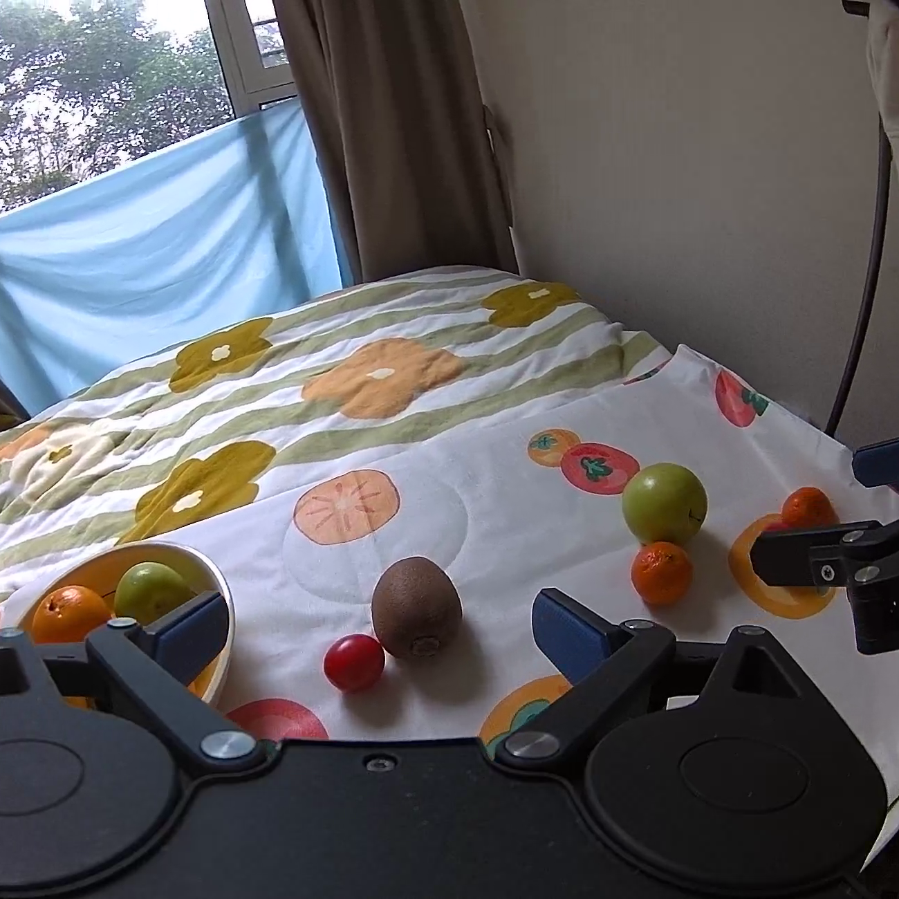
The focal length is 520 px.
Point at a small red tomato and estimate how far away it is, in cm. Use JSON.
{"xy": [356, 657], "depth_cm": 26.0}
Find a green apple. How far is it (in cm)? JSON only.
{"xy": [664, 503], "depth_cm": 27.1}
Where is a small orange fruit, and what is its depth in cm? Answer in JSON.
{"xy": [660, 569], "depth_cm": 25.3}
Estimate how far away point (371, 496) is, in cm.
39.6
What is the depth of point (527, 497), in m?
0.359
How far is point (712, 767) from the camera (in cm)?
4.9
